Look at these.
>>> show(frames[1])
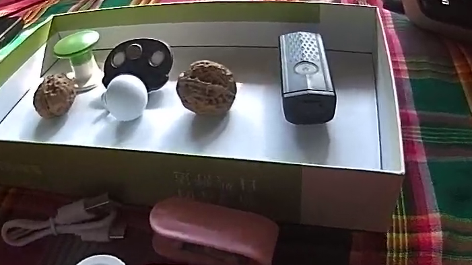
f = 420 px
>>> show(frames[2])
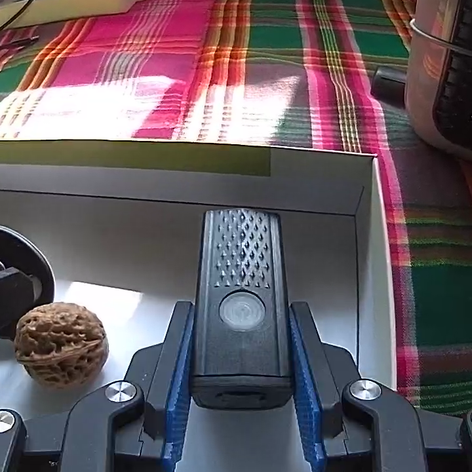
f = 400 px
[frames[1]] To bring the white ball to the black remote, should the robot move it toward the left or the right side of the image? Right.
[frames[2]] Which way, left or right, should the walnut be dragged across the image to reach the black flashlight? Right.
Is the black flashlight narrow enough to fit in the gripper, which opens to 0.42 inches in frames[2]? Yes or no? No.
